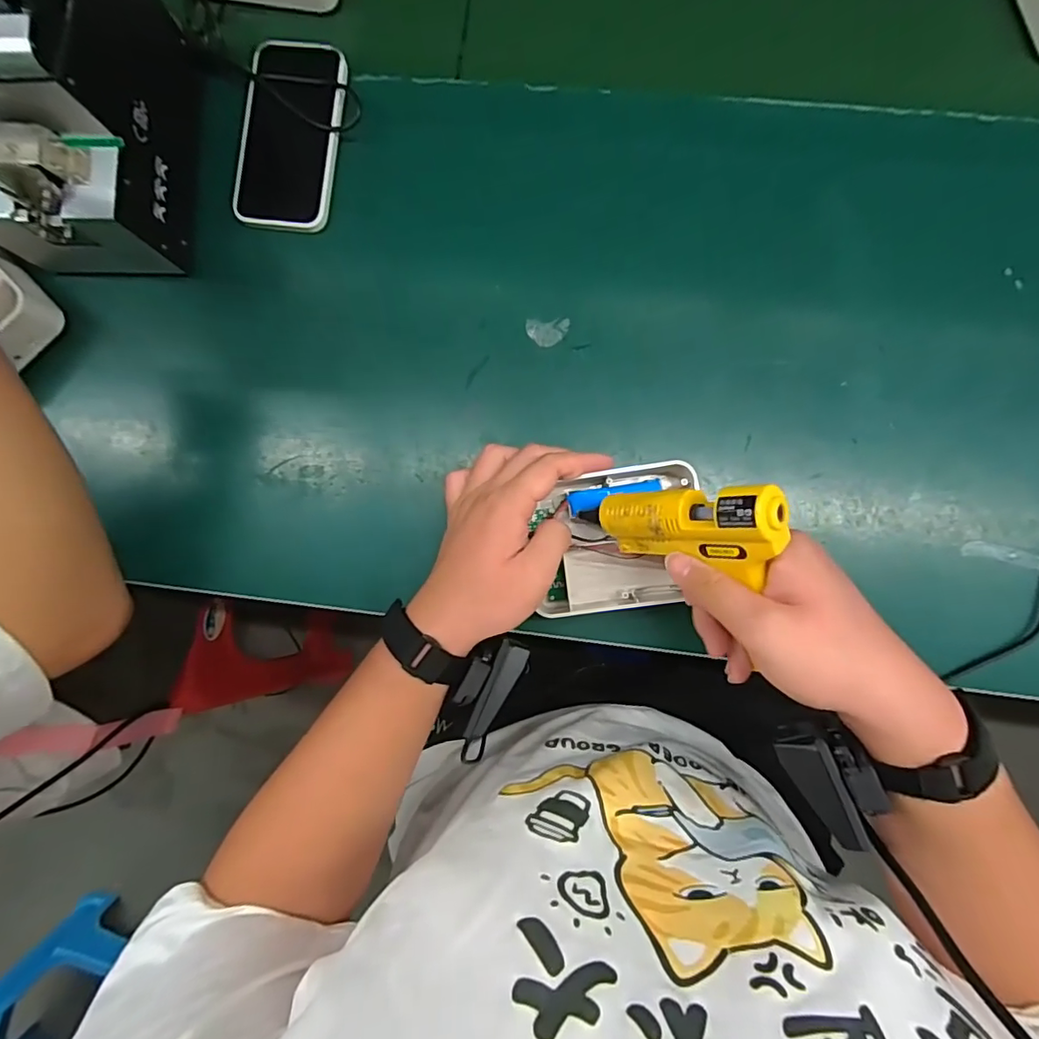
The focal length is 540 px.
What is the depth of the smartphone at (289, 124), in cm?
43.4
